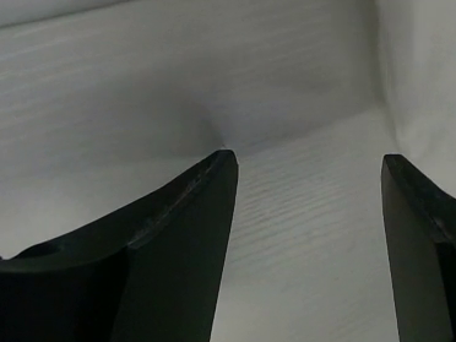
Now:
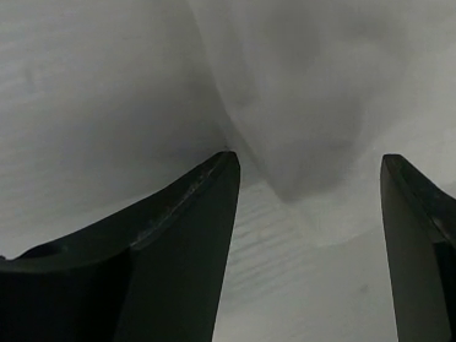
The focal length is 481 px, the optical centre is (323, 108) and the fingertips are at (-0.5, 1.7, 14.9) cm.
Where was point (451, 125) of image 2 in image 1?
out of view
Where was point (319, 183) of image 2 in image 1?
[442, 155]
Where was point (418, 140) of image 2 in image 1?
out of view
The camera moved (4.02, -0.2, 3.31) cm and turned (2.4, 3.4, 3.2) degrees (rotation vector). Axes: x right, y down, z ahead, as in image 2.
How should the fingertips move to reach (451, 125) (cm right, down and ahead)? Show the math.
Match in image 1: out of view, so can't triangulate
Estimated depth ≈ 19.1 cm
Right of the camera = (x - centre x) * depth / focal length = (451 - 323) * 19.1 / 481 = 5.1 cm
Down from the camera = (y - centre y) * depth / focal length = (125 - 108) * 19.1 / 481 = 0.7 cm
From the fingertips = (right, down, depth) - fingertips = (5.1, 0.7, 19.1) - (-0.5, 1.7, 14.9) = (5.6, -1.0, 4.2) cm
Between the fingers? no
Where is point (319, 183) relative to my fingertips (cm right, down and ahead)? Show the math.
Match in image 1: (442, 155)
Lens distortion: small
Corrected for the turn = (442, 155) rotated by (-2.4, -3.4, -3.2) degrees = (416, 169)
Parallax in x = 416 - 319 = 97 px
Pixels from centre = 416 - 323 = 93 px
Depth = (focal length * move right - pixels from centre * move ahead) / parallax = (481 * 4.02 - 93 * 3.31) / 97 = (1933.62 - 307.83) / 97 = 1625.79 / 97 = 16.8 cm
Right of the camera = (x - centre x) * depth / focal length = (319 - 323) * 16.8 / 481 = -0.1 cm
Down from the camera = (y - centre y) * depth / focal length = (183 - 108) * 16.8 / 481 = 2.6 cm
From the fingertips = (right, down, depth) - fingertips = (-0.1, 2.6, 16.8) - (-0.5, 1.7, 14.9) = (0.4, 0.9, 1.9) cm
Between the fingers? no
